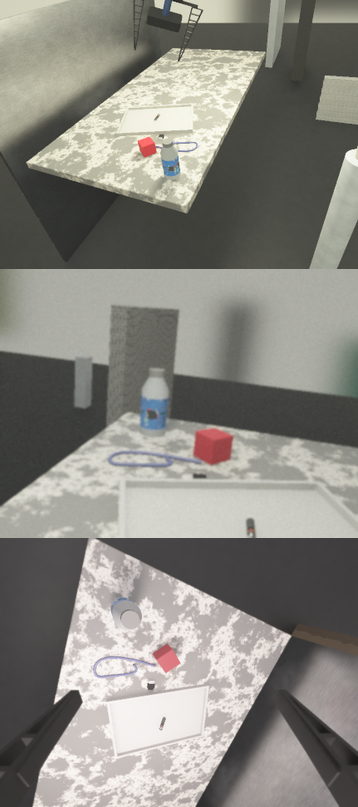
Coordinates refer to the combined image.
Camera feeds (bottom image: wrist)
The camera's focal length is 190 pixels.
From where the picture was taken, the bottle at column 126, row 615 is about 31cm away.
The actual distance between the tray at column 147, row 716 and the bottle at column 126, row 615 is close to 34cm.
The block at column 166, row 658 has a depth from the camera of 46cm.
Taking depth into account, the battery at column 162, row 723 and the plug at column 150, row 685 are 14cm apart.
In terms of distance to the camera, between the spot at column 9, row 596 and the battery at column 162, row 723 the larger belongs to the spot at column 9, row 596.
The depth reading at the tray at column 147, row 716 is 56cm.
